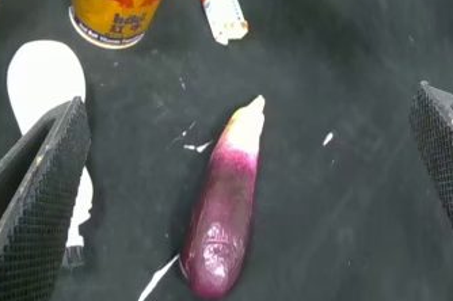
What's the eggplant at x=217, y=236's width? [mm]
36 millimeters.

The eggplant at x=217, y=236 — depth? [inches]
11 inches.

